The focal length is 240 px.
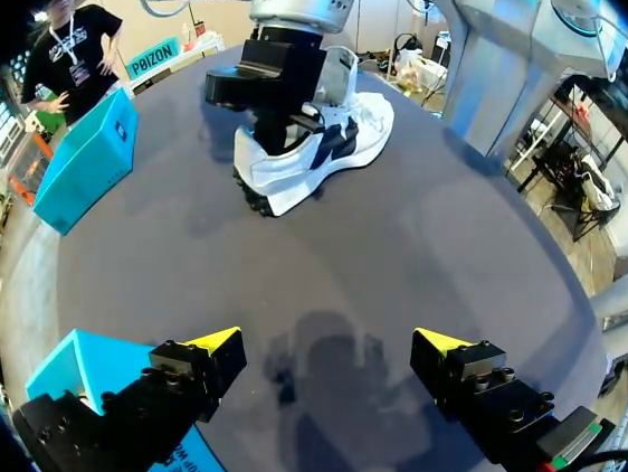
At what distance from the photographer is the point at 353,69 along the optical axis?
247mm

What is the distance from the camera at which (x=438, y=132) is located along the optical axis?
0.395 metres

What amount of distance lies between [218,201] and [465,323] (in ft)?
1.280

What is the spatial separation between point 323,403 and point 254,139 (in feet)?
1.034

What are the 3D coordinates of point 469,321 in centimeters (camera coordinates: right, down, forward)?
(19.5, 10.8, 23.7)

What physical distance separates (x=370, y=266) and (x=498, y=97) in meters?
0.686

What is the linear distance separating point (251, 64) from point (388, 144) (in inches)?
10.81

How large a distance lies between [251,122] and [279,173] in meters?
0.246

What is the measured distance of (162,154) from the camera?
1.395ft

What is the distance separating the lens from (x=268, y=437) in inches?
7.55

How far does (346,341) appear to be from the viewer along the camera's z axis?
24.3cm

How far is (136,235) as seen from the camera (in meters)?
0.331

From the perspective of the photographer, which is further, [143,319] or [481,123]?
[481,123]

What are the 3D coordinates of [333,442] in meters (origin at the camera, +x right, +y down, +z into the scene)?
(0.017, 0.228, 0.187)

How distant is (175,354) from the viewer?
0.220 feet

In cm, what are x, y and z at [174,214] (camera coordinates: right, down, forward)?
(-23.1, -3.7, 34.3)

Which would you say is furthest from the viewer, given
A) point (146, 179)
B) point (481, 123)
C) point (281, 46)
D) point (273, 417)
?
point (481, 123)

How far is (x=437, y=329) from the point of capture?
0.780 feet

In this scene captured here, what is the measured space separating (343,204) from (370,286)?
4.79 inches

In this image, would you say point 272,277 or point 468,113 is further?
point 468,113

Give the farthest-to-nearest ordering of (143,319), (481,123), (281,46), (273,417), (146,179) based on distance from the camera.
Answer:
(481,123) → (146,179) → (143,319) → (273,417) → (281,46)

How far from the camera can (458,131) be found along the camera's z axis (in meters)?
0.649

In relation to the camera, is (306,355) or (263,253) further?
(263,253)
